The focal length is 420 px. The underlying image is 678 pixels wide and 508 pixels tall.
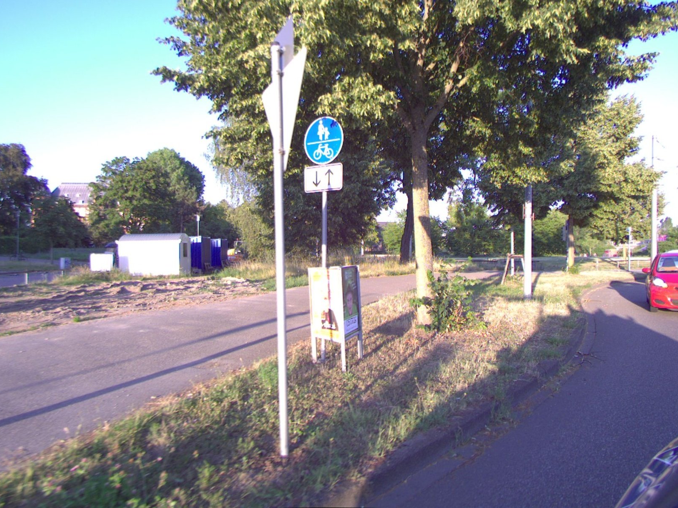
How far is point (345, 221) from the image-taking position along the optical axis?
20.8 meters

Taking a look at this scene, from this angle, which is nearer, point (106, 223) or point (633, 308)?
point (633, 308)

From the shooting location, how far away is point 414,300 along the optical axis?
7.34 metres

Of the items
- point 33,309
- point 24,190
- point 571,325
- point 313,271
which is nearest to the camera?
point 571,325

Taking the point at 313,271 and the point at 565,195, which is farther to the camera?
the point at 565,195

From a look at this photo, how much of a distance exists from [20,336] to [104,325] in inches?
49.9

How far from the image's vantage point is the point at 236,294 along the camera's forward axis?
12575 millimetres

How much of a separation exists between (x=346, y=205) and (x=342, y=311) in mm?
10662

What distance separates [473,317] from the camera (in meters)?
8.04

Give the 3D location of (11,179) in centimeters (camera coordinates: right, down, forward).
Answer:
(-4789, -1051, 6031)

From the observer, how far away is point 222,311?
31.2 feet

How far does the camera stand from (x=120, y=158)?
214 feet

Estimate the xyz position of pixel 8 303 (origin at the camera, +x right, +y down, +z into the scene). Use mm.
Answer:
(-8186, 1172, 10237)

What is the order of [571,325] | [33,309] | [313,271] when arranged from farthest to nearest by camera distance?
[313,271]
[33,309]
[571,325]

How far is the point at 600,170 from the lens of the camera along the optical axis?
20388mm

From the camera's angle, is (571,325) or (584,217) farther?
(584,217)

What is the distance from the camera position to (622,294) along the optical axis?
14164 mm

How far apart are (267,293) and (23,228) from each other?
2972cm

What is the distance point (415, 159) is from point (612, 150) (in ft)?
53.7

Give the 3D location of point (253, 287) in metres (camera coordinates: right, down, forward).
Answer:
(-2.95, 1.12, 14.42)

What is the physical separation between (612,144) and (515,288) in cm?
1339

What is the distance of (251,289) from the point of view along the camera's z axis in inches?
552

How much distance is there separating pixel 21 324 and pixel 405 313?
748cm
